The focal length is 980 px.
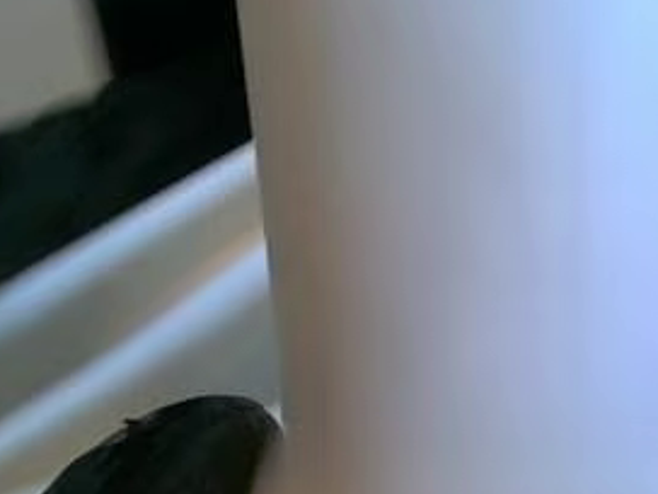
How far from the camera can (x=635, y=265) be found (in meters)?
0.07

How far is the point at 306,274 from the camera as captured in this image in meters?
0.08

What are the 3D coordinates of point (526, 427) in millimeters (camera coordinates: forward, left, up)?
(73, -15, -14)

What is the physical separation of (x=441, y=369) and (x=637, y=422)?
0.055 ft

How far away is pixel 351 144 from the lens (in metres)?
0.07

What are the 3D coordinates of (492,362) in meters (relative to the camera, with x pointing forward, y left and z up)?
(0.072, -0.012, -0.009)

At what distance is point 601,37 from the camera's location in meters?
0.07

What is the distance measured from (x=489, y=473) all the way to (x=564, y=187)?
0.91 inches

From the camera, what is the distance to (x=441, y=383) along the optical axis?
0.07 meters

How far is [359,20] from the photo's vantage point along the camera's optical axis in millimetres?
68

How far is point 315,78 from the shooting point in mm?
71

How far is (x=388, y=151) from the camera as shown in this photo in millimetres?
70

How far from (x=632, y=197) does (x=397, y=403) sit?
2.4cm

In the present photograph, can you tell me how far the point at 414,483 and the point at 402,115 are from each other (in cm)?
2.9

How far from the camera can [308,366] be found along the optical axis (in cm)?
8.3

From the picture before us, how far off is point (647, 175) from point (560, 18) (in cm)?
1.3

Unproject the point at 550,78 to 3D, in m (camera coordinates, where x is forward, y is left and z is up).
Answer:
(0.065, -0.015, 0.011)
